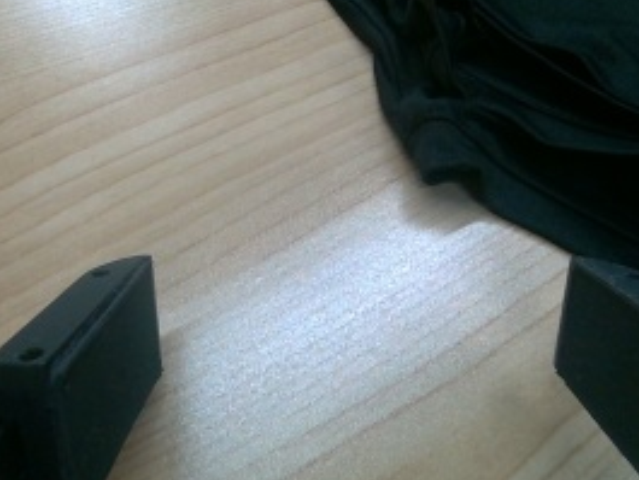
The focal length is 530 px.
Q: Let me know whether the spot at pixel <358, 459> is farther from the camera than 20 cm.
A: no
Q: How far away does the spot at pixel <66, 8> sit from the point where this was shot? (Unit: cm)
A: 16.5 cm
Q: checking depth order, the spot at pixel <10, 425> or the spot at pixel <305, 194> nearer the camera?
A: the spot at pixel <10, 425>
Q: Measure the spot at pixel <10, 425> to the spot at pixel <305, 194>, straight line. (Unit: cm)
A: 8.5 cm
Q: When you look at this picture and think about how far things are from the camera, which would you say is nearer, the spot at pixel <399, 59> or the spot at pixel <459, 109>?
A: the spot at pixel <459, 109>
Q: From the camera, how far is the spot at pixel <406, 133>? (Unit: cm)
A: 13.6 cm
